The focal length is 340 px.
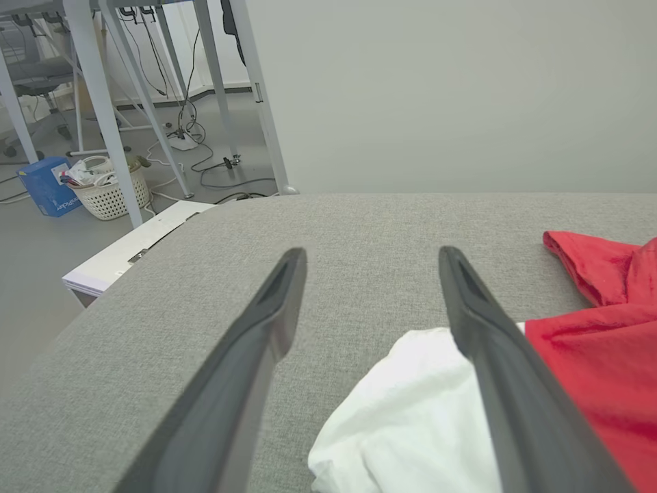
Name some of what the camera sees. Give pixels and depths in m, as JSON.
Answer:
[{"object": "white basket", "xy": [106, 191], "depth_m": 1.233}, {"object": "blue box", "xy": [48, 185], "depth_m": 1.329}]

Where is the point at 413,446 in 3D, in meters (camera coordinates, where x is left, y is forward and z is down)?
(-0.044, 0.172, 0.105)

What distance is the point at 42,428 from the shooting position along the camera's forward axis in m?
0.228

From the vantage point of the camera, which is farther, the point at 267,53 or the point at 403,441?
the point at 267,53

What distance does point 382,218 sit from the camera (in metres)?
0.356

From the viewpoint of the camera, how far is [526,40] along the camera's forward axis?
0.442 meters

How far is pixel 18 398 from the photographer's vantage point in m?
0.258

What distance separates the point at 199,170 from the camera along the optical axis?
1598 mm

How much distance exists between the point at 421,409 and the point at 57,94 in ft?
9.503

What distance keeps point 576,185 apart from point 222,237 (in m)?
0.581

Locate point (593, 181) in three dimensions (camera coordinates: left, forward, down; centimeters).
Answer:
(-45.6, 52.5, -11.3)

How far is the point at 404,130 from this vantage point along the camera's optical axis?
58.1cm

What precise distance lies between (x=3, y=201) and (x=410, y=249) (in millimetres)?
2149

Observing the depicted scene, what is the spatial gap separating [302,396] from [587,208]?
0.334m

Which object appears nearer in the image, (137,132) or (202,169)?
(202,169)

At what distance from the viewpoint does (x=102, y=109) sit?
896 millimetres

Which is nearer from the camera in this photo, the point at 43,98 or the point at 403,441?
the point at 403,441

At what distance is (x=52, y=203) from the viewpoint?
1359mm
